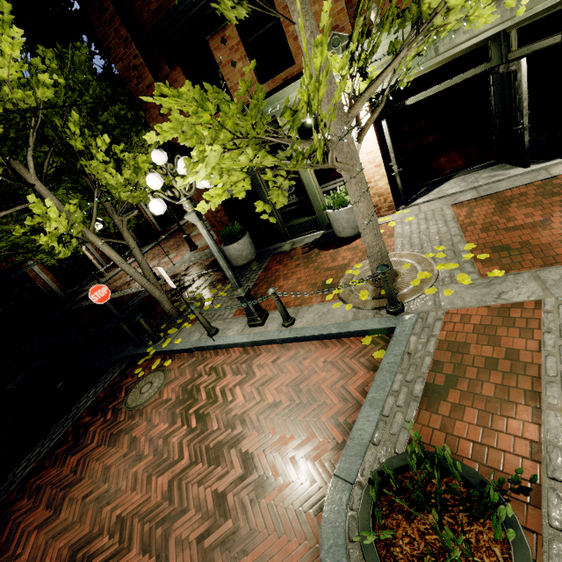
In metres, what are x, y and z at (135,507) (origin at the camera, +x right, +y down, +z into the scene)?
(-1.96, 3.07, 3.80)

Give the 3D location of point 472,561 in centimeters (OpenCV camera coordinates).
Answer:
(119, 175, 175)

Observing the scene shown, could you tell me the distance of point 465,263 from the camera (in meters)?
4.75

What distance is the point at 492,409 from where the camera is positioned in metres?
2.84

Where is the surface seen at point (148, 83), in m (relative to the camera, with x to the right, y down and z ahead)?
(-3.56, -5.31, 7.57)

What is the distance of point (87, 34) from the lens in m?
9.98

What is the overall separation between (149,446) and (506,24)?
32.4 ft

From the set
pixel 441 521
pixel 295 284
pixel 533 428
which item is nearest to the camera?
pixel 441 521

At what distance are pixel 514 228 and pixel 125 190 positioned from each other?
781 centimetres

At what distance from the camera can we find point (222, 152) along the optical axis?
306 centimetres

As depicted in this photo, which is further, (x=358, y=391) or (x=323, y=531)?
(x=358, y=391)

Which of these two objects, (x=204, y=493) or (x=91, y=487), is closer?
(x=204, y=493)

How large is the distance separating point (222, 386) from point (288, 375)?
131cm

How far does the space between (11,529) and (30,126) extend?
6.44 meters

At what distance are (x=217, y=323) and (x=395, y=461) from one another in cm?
516

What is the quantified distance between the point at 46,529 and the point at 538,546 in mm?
5963

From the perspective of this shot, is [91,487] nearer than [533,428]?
No

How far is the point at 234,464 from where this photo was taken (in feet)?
12.1

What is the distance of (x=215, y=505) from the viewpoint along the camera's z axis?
3361 millimetres

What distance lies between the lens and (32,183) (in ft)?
18.1

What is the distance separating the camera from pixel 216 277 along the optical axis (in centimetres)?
969

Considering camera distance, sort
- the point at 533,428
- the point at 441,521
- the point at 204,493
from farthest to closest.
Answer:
1. the point at 204,493
2. the point at 533,428
3. the point at 441,521

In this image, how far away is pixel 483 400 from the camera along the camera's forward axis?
294cm
